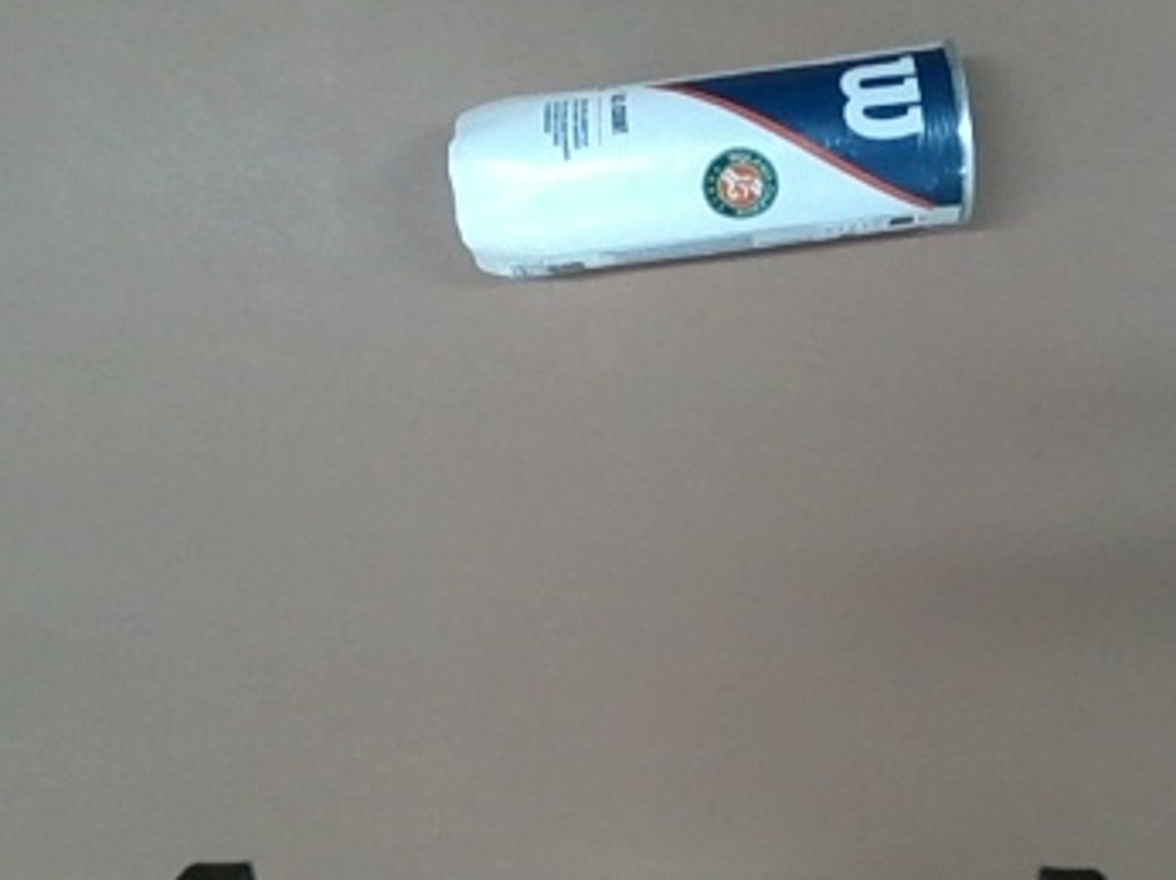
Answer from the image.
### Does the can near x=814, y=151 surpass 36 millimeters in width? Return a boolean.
true

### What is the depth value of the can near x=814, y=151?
Around 20.5 inches.

